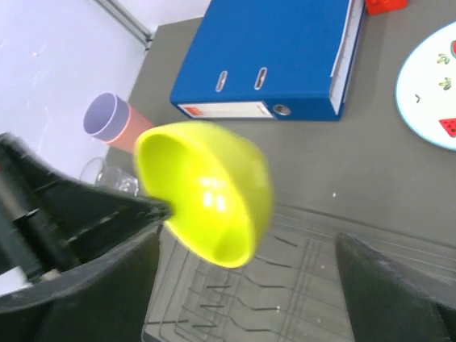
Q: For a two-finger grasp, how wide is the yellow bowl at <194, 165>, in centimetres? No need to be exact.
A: 11 cm
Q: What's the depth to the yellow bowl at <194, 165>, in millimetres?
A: 256 mm
